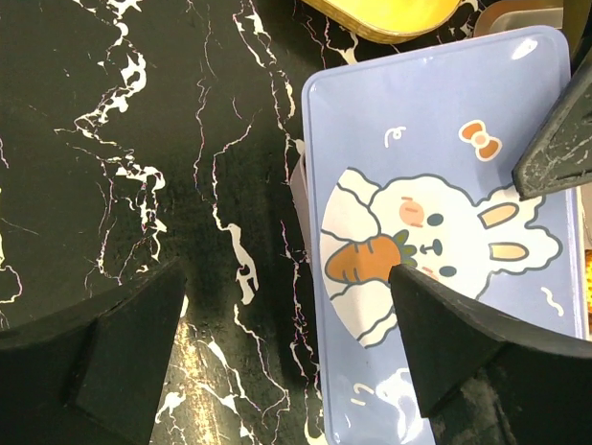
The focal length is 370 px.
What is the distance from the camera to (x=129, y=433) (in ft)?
0.342

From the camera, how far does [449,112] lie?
166mm

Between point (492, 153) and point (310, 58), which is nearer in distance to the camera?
point (492, 153)

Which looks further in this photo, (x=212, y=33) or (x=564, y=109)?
(x=212, y=33)

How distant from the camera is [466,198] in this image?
0.162 meters

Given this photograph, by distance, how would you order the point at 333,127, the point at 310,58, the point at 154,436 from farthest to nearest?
the point at 310,58 > the point at 154,436 > the point at 333,127

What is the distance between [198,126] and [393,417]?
205 mm

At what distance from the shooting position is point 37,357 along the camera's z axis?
7.2 cm

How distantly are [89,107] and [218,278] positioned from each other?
14.0 cm

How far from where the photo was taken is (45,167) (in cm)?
23.3

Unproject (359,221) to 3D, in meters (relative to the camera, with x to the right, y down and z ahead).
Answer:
(0.030, -0.001, 0.178)

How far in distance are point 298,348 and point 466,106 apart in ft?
0.552

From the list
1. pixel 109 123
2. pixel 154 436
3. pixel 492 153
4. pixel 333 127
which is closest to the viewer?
pixel 492 153

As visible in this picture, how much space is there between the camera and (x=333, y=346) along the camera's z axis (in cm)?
18.2

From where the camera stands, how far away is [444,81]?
16.6 centimetres

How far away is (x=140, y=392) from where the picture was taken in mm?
112

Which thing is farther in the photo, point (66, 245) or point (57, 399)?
point (66, 245)

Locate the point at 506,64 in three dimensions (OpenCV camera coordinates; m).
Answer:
(0.088, -0.066, 0.156)

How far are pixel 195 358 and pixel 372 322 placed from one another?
0.386ft

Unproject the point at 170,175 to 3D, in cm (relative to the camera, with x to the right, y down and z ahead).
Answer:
(-8.1, -3.1, 24.3)

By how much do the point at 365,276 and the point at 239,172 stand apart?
11.6 centimetres

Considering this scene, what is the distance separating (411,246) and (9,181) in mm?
241

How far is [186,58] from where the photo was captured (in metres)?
0.254
